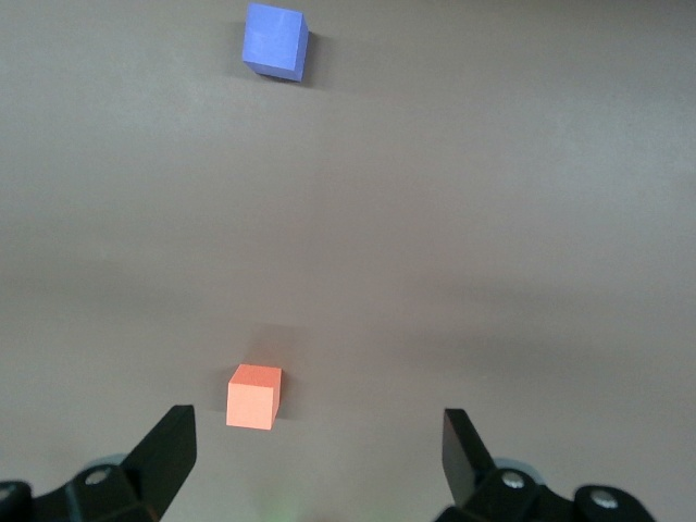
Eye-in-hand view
With respect to the orange block at pixel <255, 385>, the fingertips show up on the right side of the frame.
The position of the blue block at pixel <276, 33>, relative to the orange block at pixel <255, 385> in the camera's left/right, up/down and forward/back directions, is 46 mm right, 412 mm up and 101 mm back.
